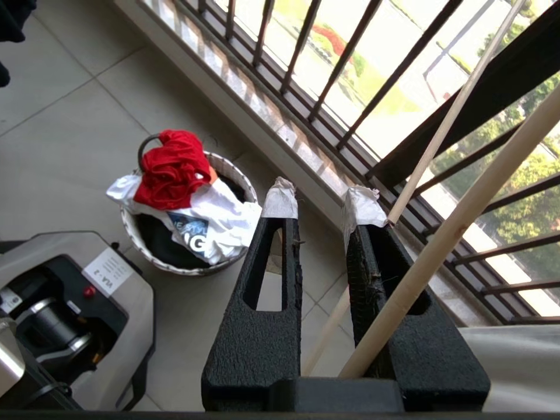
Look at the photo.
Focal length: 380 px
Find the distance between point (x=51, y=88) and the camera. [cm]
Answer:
Its depth is about 143.4 cm.
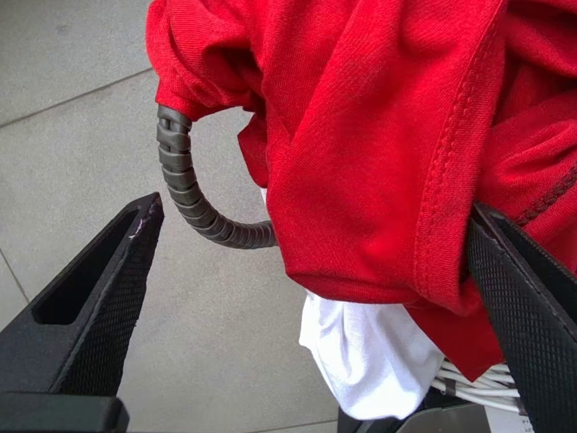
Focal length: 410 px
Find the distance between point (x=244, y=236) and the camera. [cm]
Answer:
Its depth is about 20.2 cm.
